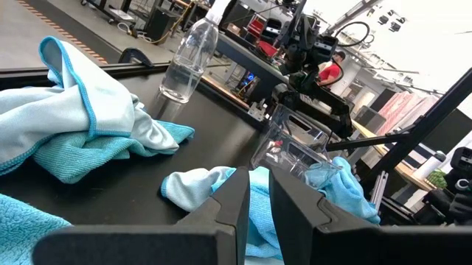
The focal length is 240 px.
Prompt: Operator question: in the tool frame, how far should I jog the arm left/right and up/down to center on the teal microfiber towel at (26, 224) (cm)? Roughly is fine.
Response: Aligning the claw with the teal microfiber towel at (26, 224) in the tool frame takes 14 cm to the left and 5 cm down.

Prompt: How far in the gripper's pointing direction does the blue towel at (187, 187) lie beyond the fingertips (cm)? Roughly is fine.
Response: 16 cm ahead.

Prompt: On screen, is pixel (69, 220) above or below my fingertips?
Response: Pixel (69, 220) appears below the fingertips in the frame.

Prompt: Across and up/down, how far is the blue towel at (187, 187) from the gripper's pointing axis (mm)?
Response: To line the gripper up with the blue towel at (187, 187) in its own frame, it should move 74 mm to the left and 110 mm down.

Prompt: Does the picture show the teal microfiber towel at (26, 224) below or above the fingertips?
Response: The teal microfiber towel at (26, 224) appears below the fingertips in the picture.

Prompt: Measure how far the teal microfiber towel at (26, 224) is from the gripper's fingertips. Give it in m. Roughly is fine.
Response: The gap is 0.16 m.

